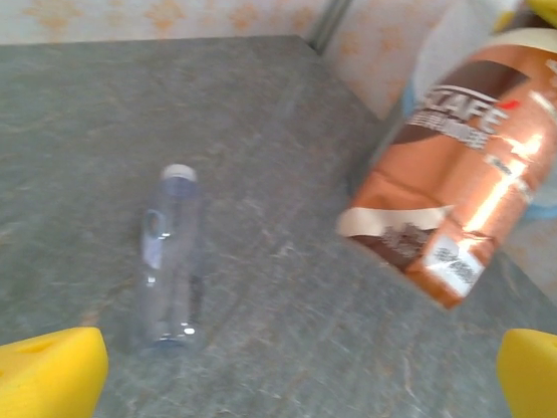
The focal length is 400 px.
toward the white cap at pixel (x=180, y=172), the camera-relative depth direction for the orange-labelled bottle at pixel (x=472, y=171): farther
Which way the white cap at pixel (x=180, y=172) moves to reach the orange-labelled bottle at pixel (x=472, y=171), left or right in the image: right.
